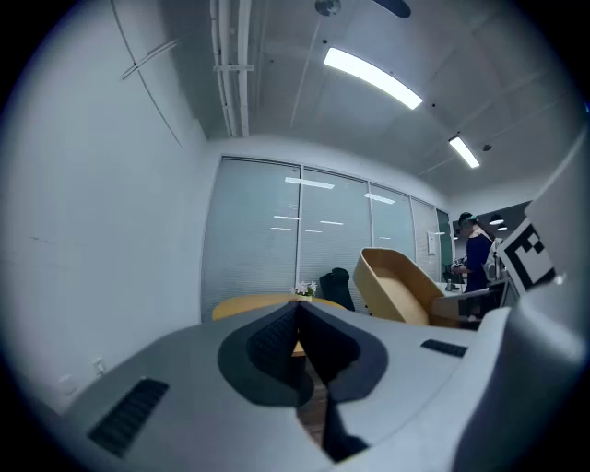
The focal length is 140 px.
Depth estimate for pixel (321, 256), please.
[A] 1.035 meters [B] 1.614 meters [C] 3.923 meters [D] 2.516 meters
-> [B]
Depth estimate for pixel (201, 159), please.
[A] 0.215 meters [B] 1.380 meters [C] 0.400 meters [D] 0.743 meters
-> [B]
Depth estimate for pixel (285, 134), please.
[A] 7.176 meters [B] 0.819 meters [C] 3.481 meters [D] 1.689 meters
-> [D]
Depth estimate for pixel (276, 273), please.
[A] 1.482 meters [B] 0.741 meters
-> [A]
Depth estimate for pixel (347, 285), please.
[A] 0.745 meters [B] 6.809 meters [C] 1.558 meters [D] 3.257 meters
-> [C]
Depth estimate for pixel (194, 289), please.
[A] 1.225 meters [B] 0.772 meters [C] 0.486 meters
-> [A]
